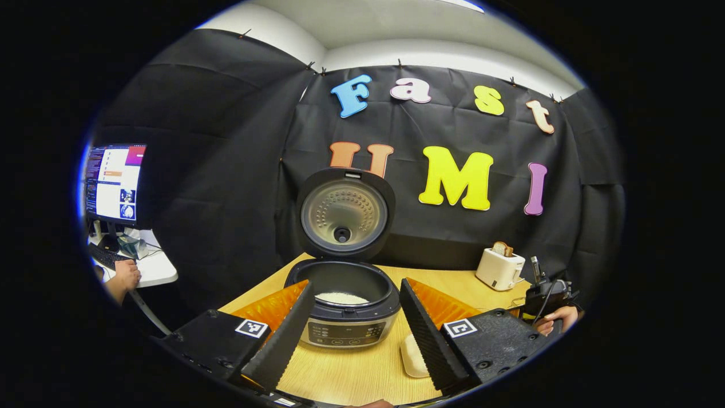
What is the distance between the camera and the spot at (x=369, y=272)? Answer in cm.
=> 36.8
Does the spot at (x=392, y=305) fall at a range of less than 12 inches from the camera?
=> Yes.
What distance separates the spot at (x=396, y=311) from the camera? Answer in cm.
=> 22.5
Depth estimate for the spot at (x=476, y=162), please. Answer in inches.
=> 26.2
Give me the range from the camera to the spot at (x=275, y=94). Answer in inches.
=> 30.1
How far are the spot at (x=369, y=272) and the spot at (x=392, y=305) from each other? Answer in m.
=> 0.135
